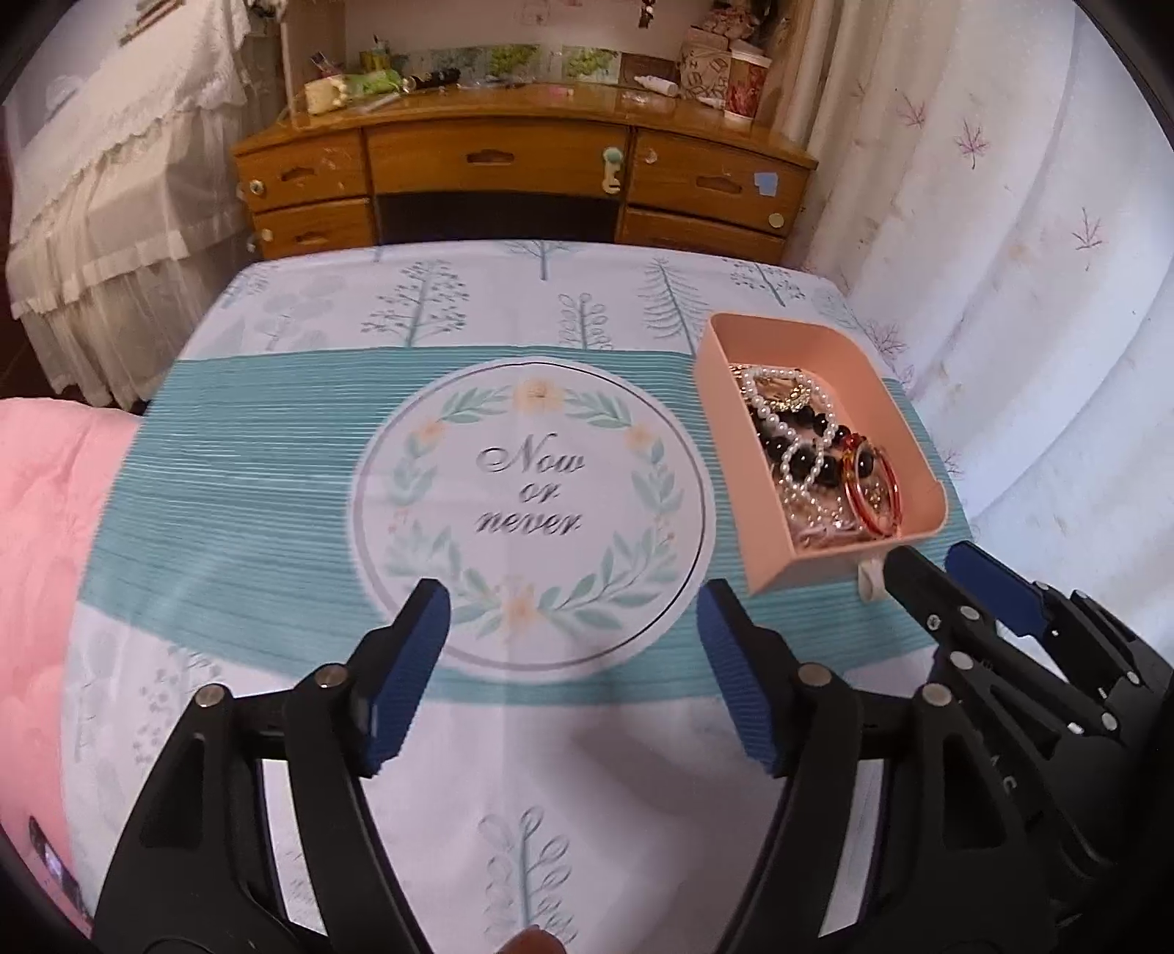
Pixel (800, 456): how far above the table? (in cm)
3.3 centimeters.
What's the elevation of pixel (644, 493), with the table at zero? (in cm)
0.0 centimeters.
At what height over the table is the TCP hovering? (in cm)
8.3 centimeters.
